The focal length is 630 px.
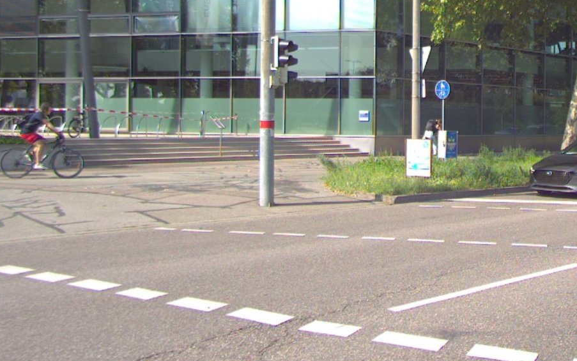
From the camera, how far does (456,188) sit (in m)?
14.4

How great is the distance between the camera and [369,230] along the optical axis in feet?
30.0

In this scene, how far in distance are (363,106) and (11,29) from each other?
18.4m

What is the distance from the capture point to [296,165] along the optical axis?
20.1 meters

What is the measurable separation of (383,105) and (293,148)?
1775cm

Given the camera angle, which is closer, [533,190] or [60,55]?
[533,190]

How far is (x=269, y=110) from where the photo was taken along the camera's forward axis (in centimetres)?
1262

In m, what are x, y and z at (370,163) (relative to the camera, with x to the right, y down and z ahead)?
(2.13, -0.40, 16.22)

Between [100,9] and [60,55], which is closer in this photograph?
[100,9]

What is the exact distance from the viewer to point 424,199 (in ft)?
42.4

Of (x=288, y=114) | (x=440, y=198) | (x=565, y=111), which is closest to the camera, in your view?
(x=440, y=198)

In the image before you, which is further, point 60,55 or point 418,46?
point 60,55

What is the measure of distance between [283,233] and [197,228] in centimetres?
137

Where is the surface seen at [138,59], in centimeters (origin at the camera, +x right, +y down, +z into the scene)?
(-1079, -874, 4936)

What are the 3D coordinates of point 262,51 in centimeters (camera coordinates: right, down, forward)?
(-48, -241, 1244)

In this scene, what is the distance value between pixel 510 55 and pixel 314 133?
2411cm

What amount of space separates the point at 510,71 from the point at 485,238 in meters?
41.0

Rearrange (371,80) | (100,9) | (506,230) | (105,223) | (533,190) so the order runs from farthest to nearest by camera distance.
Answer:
(100,9) > (371,80) > (533,190) > (105,223) > (506,230)

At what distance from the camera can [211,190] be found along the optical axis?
545 inches

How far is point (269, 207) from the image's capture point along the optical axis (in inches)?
476

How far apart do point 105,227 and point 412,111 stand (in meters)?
7.60

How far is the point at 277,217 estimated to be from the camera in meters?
11.2

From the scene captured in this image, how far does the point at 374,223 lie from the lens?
10024 mm
